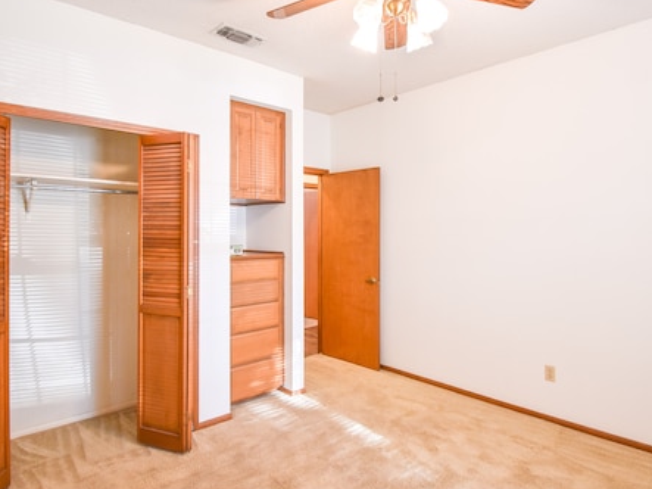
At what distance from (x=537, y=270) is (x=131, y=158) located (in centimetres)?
322

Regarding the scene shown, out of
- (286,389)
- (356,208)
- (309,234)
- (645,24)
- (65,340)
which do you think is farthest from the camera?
(309,234)

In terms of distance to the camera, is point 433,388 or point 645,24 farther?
point 433,388

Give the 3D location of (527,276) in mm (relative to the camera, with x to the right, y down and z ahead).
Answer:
(1533, 234, 3166)

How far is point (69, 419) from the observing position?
9.90 ft

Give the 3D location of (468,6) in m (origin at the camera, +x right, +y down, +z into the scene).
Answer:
(0.83, -1.38, 2.36)

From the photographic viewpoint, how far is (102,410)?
10.4ft

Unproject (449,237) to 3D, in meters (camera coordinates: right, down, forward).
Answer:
(1.08, -0.06, 3.64)

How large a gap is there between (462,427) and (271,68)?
3068 mm

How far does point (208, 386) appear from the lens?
3018mm

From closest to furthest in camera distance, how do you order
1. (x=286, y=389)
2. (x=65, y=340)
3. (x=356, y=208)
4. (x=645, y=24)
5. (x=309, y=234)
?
(x=645, y=24) → (x=65, y=340) → (x=286, y=389) → (x=356, y=208) → (x=309, y=234)

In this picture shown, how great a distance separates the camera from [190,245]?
2.60 meters

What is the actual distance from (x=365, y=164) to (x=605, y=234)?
7.44 feet

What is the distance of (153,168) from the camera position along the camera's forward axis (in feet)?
8.58

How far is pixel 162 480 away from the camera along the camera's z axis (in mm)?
2339

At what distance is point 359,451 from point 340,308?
77.6 inches

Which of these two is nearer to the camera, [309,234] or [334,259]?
[334,259]

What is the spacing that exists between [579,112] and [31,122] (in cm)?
372

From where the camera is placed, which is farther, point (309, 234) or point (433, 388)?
point (309, 234)

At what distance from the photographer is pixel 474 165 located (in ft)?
11.3

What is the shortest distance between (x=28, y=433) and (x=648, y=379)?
4.03 meters

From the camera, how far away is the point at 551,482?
7.65 ft

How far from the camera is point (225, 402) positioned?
10.2 feet
